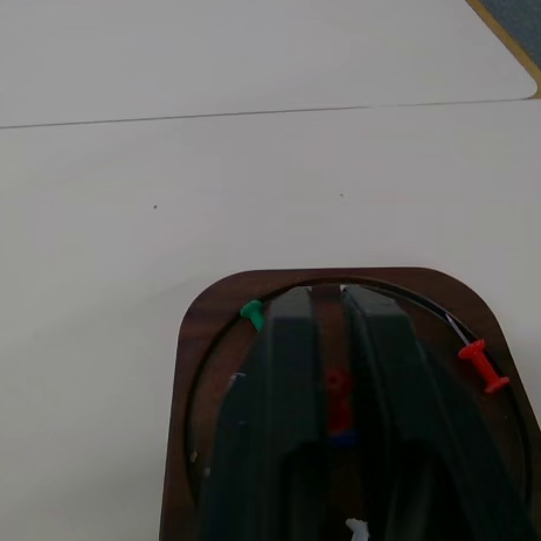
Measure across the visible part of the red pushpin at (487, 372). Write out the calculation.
Physical span ≈ 1.5 cm
Opposite edges: (468, 343), (498, 389)
Apparent span = √((498 - 468)² + (389 - 343)²) = 55 px
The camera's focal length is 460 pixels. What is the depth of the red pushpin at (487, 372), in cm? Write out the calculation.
Distance from the camera = focal length · physical span / apparent span = 460 · 1.5 / 55 = 12.5 cm
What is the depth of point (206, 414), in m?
0.122
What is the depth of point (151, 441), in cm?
13.1
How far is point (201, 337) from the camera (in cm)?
13.4
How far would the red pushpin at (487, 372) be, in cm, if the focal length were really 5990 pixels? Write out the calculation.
Distance from the camera = focal length · physical span / apparent span = 5990 · 1.5 / 55 = 163.4 cm
